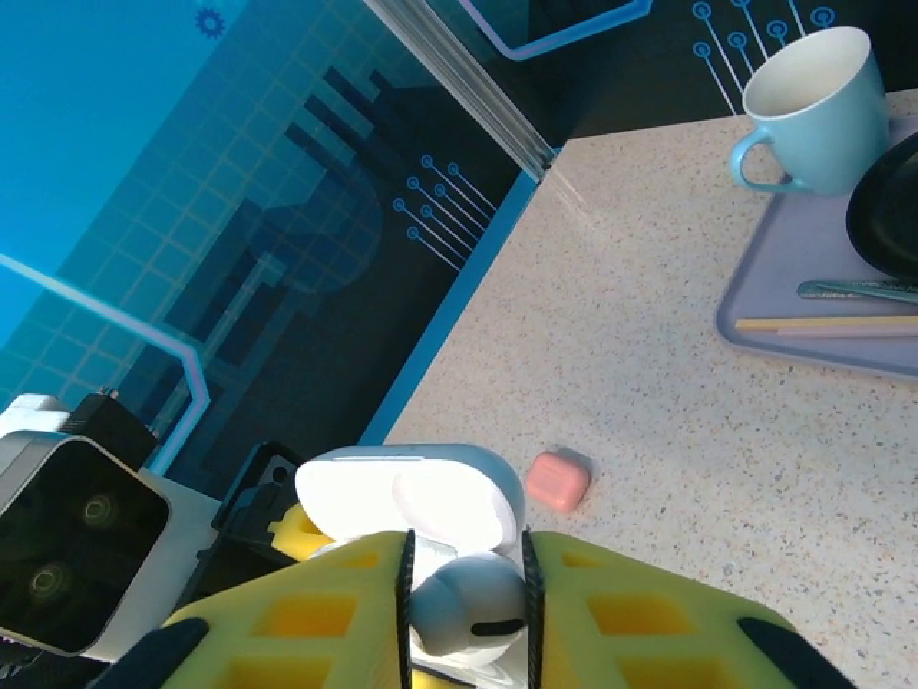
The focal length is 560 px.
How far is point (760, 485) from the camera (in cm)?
38.7
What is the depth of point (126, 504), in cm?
14.6
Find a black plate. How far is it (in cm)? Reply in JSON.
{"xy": [881, 218], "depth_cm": 40.1}
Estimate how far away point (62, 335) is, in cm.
59.2
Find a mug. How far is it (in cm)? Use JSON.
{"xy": [811, 137], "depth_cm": 40.4}
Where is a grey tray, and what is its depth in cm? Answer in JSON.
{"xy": [798, 244], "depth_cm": 45.4}
